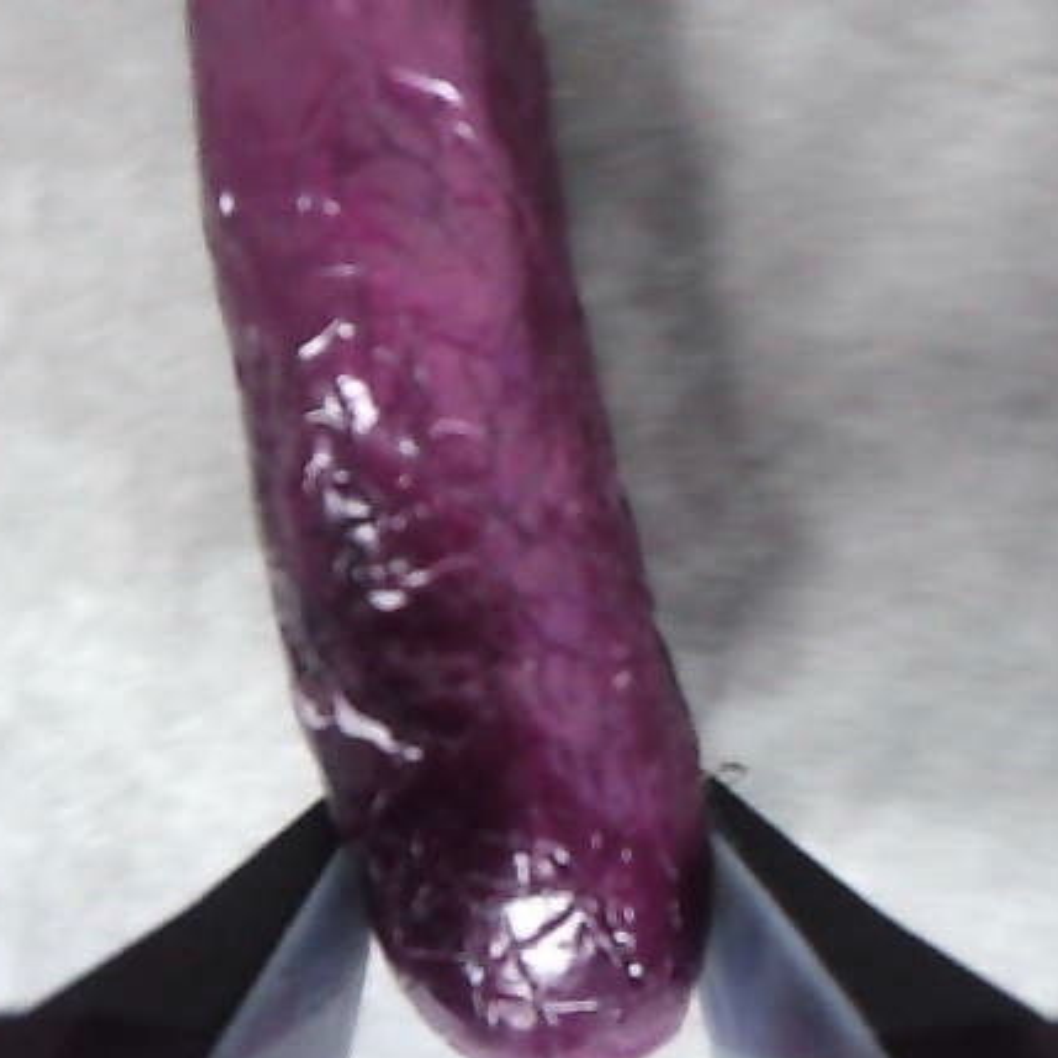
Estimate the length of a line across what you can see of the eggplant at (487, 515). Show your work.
Actual size ≈ 3.1 cm
Edge pixels: (269, 565), (621, 486)
Apparent size = √((621 − 269)² + (565 − 486)²) = 361 px
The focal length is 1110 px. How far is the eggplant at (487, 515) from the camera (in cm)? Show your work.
Depth = focal length × actual size ÷ apparent size = 1110 × 3.1 ÷ 361 = 9.5 cm
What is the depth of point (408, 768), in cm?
9.5
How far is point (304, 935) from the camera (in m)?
0.086
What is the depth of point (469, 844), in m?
0.095
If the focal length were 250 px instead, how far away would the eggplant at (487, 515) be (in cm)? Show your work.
Depth = focal length × actual size ÷ apparent size = 250 × 3.1 ÷ 361 = 2.1 cm
